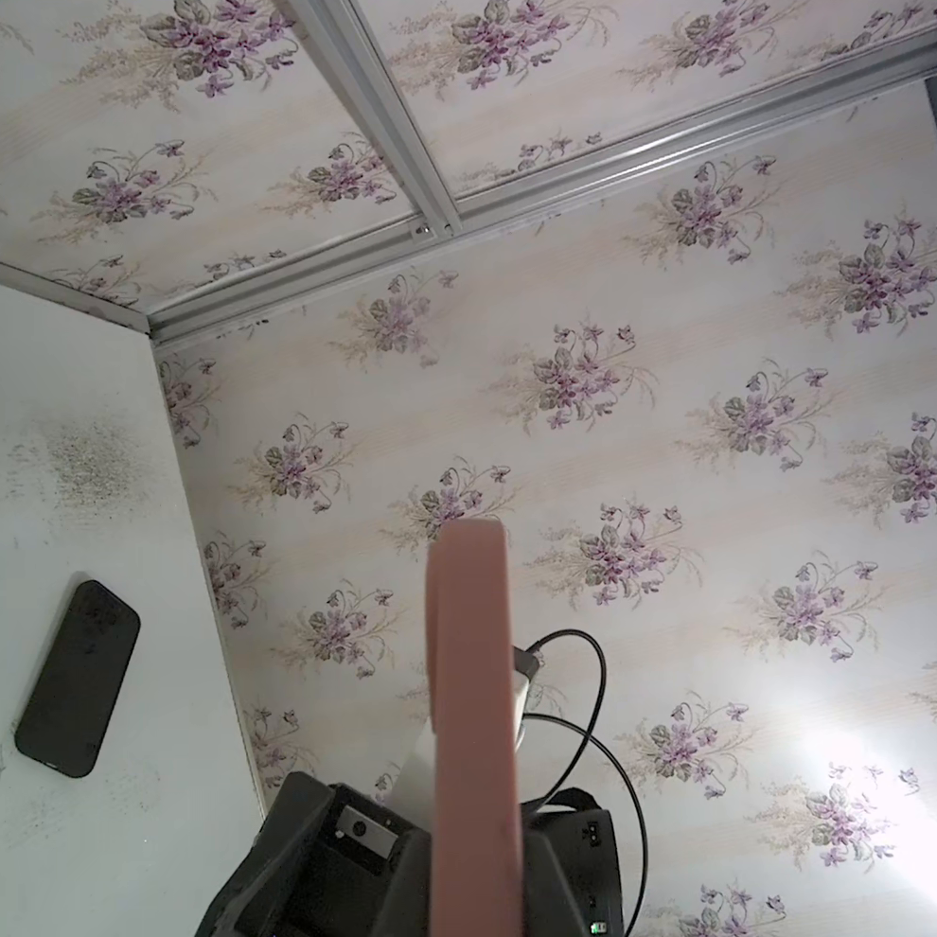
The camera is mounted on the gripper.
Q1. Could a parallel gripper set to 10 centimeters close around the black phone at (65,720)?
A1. yes

